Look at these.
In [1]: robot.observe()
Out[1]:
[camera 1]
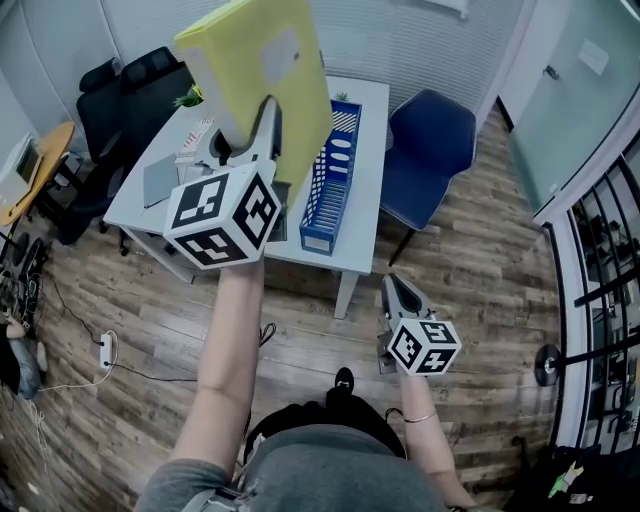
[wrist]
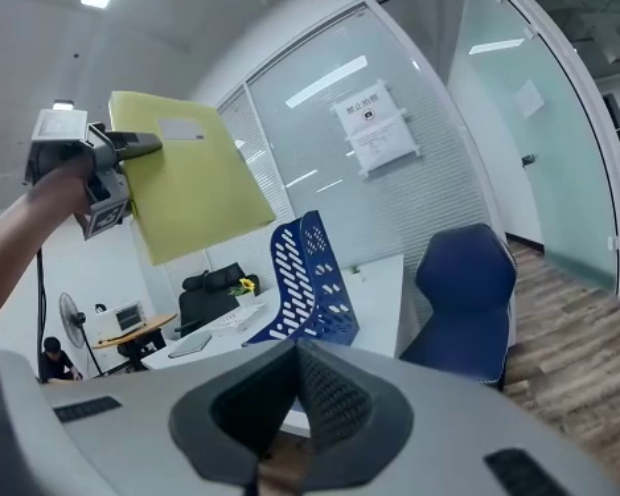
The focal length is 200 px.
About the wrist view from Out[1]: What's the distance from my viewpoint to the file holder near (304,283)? 0.471 metres
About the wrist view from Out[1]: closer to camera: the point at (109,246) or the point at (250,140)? the point at (250,140)
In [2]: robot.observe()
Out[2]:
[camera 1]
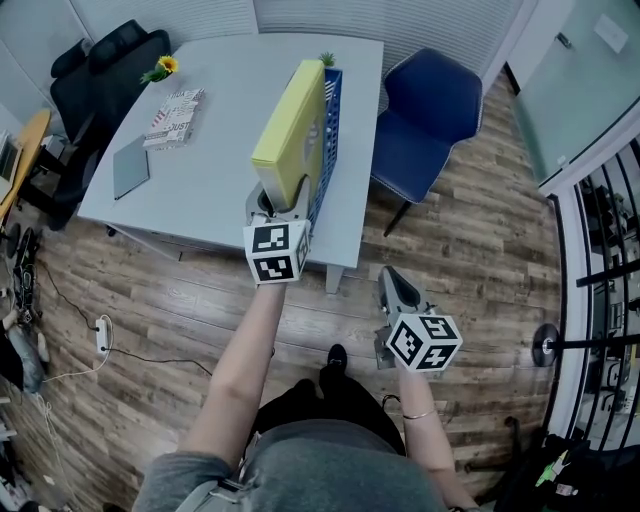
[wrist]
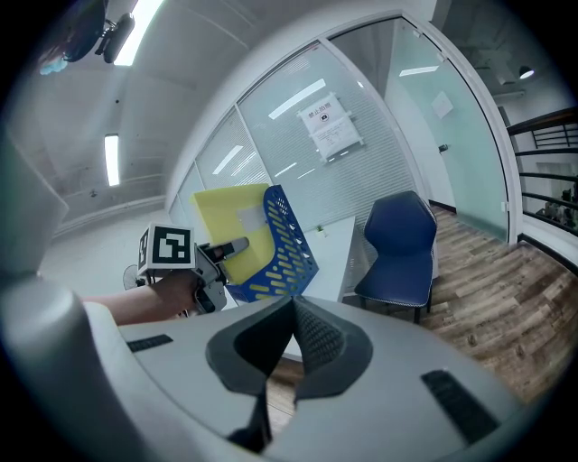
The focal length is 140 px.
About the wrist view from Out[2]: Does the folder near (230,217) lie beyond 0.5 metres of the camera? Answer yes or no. no
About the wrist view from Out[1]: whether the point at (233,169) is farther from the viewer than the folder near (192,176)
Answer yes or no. yes
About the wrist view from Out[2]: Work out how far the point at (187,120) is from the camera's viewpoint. 1.519 metres
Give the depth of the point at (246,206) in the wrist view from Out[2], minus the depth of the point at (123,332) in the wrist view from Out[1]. -1.028 metres
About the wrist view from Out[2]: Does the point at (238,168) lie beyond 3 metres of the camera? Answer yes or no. no
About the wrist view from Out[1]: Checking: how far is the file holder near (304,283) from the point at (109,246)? 3.884 metres
